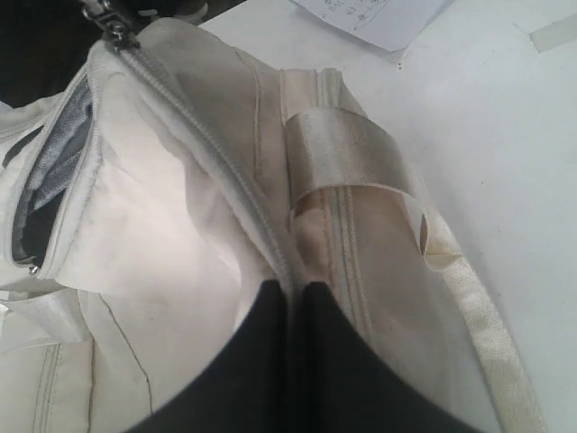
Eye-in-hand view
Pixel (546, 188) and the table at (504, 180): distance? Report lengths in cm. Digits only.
2.2
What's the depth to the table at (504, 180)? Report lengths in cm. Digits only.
26.0
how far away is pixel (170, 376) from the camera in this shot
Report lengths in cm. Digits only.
28.0
